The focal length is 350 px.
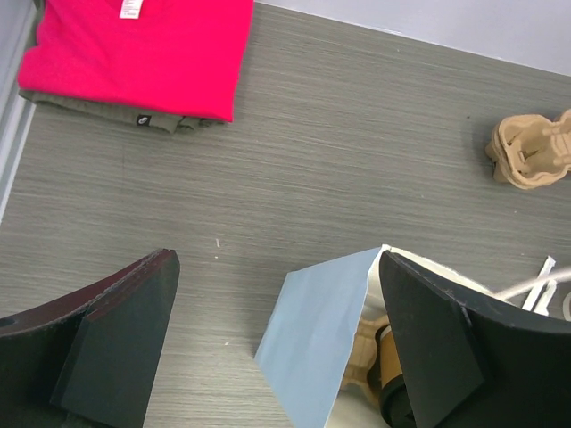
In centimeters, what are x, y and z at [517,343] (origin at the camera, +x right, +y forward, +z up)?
(4.2, 6.3, -2.3)

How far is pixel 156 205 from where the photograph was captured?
428 millimetres

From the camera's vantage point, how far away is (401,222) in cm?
48.6

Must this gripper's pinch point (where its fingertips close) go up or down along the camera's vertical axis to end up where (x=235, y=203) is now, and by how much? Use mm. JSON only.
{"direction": "up", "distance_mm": 34}

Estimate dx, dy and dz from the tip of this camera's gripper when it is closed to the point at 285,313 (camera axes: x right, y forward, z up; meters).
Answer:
(0.003, 0.207, -0.081)

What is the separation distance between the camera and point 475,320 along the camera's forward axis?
78mm

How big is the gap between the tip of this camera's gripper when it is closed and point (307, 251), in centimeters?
30.5

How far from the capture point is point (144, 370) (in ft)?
0.372

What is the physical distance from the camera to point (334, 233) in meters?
0.464

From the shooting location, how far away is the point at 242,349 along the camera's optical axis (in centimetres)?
41.0

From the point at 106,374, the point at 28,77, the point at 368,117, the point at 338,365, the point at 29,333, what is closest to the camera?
the point at 29,333

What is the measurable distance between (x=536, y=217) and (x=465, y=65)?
268mm

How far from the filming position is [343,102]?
51.1 centimetres

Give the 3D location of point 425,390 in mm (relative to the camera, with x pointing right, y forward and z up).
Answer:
(41, 103, -52)

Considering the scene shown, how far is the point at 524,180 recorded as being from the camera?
475 millimetres

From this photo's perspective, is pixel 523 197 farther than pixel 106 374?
Yes

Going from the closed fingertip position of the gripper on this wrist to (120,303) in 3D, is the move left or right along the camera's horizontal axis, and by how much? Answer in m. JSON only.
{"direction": "left", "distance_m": 0.042}

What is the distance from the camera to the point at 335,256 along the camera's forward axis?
1.498ft

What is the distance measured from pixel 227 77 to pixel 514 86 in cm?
48.1

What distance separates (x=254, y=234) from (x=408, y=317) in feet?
1.104

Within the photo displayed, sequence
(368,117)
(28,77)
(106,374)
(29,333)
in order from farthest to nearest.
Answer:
(368,117)
(28,77)
(106,374)
(29,333)

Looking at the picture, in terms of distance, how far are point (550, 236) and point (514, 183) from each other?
0.121 m

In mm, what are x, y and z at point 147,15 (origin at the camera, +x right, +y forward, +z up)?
(-171, 428, 248)

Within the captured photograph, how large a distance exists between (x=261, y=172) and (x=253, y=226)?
73mm

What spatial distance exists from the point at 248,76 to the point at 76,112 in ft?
0.746

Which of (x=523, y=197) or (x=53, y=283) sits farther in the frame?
(x=523, y=197)
